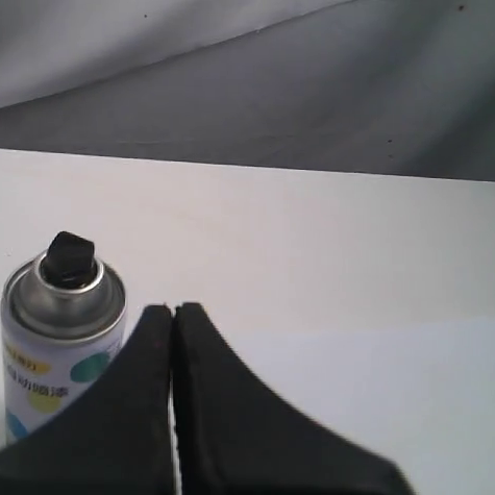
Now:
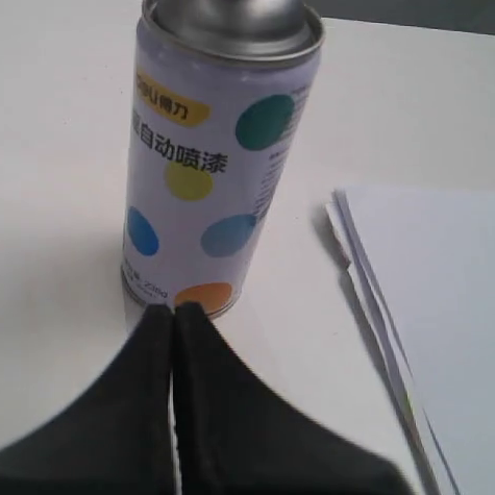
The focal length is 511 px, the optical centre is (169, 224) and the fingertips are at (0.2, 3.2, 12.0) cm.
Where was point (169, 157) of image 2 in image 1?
[28, 388]
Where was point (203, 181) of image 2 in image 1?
[53, 403]
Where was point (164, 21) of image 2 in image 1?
[19, 314]
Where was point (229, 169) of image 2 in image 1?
[70, 394]
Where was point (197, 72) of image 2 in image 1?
[41, 347]
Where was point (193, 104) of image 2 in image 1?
[39, 363]
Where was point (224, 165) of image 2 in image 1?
[66, 392]
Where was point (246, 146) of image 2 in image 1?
[79, 381]
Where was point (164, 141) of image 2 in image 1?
[23, 379]
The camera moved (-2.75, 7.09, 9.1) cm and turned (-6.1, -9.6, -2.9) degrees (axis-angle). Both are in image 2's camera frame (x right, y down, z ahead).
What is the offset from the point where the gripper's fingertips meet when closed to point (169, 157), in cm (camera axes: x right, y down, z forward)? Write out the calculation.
Same point in image 1: (28, 388)
Lens distortion: small
Without the rotation = (28, 388) rotated by (6.1, 9.6, 2.9) degrees = (113, 321)
Disparity in y = 321 - 157 = 164 px
Pixels from centre = 321 - 224 = 97 px
Depth = (focal length · move down - pixels from centre · move ahead) / disparity = (511 · 7.09 - 97 · 9.1) / 164 = (3622.99 - 882.7) / 164 = 2740.29 / 164 = 16.7 cm
Right of the camera = (x - centre x) · depth / focal length = (169 - 169) · 16.7 / 511 = 0.0 cm
Down from the camera = (y - centre y) · depth / focal length = (157 - 224) · 16.7 / 511 = -2.2 cm
From the fingertips = (right, down, depth) - fingertips = (0.0, -2.2, 16.7) - (0.2, 3.2, 12.0) = (-0.2, -5.4, 4.7) cm
Would the fingertips close on that exact spot? no
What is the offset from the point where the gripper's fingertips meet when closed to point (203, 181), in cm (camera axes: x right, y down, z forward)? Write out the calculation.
Same point in image 1: (53, 403)
Lens distortion: small
Without the rotation = (53, 403) rotated by (6.1, 9.6, 2.9) degrees = (136, 337)
Disparity in y = 337 - 181 = 156 px
Pixels from centre = 337 - 224 = 113 px
Depth = (focal length · move down - pixels from centre · move ahead) / disparity = (511 · 7.09 - 113 · 9.1) / 156 = (3622.99 - 1028.3) / 156 = 2594.69 / 156 = 16.6 cm
Right of the camera = (x - centre x) · depth / focal length = (203 - 169) · 16.6 / 511 = 1.1 cm
Down from the camera = (y - centre y) · depth / focal length = (181 - 224) · 16.6 / 511 = -1.4 cm
From the fingertips = (right, down, depth) - fingertips = (1.1, -1.4, 16.6) - (0.2, 3.2, 12.0) = (0.9, -4.6, 4.6) cm
Would the fingertips close on that exact spot? no
